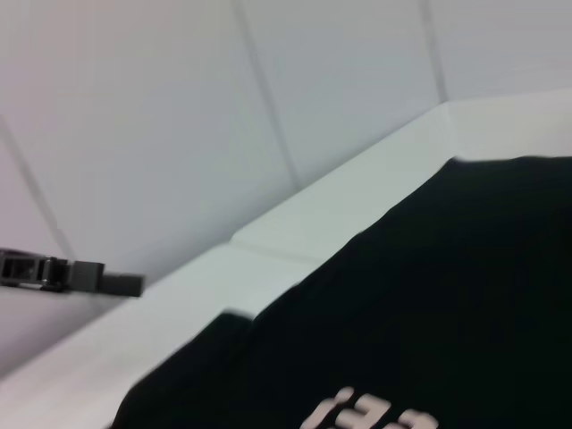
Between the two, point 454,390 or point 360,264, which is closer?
point 454,390

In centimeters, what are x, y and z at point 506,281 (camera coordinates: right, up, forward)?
(19.3, -5.8, 49.1)

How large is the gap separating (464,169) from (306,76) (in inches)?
13.28

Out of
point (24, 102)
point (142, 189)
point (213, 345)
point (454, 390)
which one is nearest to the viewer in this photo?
point (454, 390)

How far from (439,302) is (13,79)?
0.589 metres

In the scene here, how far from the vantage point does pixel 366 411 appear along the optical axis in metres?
0.407

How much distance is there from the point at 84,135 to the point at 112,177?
2.74 inches

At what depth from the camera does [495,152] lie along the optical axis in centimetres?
78.9

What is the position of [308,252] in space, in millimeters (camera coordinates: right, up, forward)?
(23, -47, 704)

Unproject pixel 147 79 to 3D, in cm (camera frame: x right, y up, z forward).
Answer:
(-21.1, 20.0, 79.8)

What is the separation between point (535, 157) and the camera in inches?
28.30

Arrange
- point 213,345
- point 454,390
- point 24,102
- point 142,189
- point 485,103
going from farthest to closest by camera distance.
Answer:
1. point 485,103
2. point 142,189
3. point 24,102
4. point 213,345
5. point 454,390

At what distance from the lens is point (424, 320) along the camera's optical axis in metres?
0.480

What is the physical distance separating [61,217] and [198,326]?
0.282 meters

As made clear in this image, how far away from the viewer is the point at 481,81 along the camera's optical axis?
3.449ft

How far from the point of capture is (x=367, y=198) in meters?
0.803

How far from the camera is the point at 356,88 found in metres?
1.016

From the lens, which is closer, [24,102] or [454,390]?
[454,390]

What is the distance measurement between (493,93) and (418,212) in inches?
18.80

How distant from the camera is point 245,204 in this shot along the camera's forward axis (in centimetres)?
92.5

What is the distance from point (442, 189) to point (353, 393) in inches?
14.96

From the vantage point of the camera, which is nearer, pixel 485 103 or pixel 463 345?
pixel 463 345

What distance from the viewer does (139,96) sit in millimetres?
796
